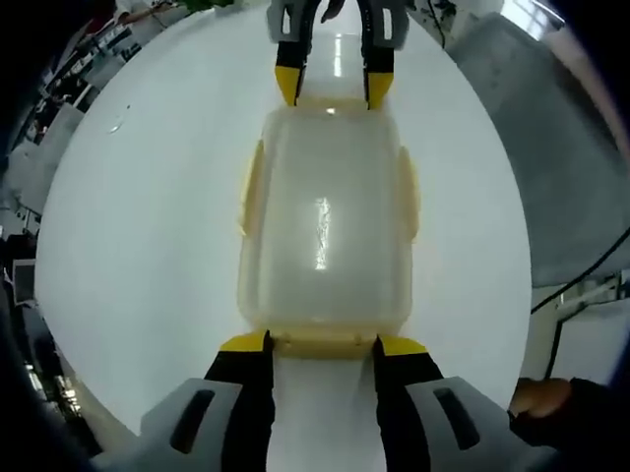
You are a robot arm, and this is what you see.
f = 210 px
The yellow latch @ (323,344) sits 10.5cm from the camera.
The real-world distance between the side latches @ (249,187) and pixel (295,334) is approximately 9.6cm.
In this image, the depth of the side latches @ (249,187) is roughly 13.0cm.
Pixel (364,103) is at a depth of 16.0cm.
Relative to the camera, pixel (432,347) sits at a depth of 11.5cm.
